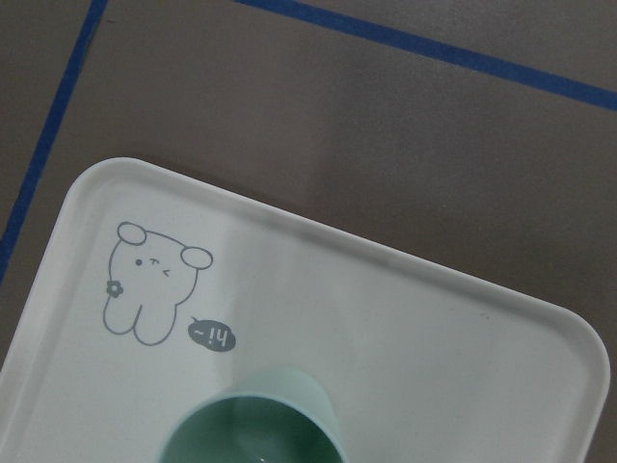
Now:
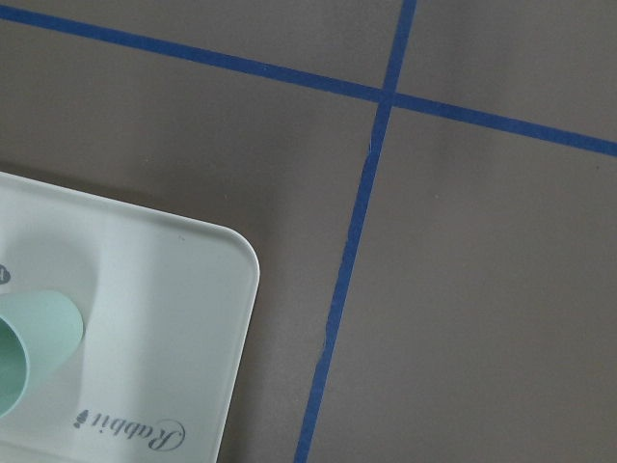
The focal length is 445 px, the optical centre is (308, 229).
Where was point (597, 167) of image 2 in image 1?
out of view
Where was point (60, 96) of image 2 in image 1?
[334, 111]
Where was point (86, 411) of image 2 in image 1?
out of view
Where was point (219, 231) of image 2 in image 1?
[542, 311]
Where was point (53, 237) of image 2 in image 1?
[302, 295]
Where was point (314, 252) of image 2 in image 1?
out of view
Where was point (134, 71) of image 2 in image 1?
[437, 88]
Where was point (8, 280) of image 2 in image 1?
[232, 346]
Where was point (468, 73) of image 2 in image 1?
out of view
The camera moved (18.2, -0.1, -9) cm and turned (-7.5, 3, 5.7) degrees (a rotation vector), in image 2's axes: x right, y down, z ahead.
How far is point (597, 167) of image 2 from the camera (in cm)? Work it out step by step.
Match in image 1: out of view, so can't triangulate
Estimated depth ≈ 33.2 cm
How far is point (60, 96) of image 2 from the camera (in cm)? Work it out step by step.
Match in image 1: (334, 111)
Lens distortion: small
Corrected for the turn = (334, 111) rotated by (7.5, -3, -5.7) degrees = (296, 45)
Disparity in x = 296 − 60 = 236 px
Pixels from centre = 296 − 308 = -12 px
Depth = (focal length × move right − pixels from centre × move ahead) / disparity = (445 × 18.2 − (-12) × (-9)) / 236 = (8099 − 108) / 236 = 7991 / 236 = 33.9 cm
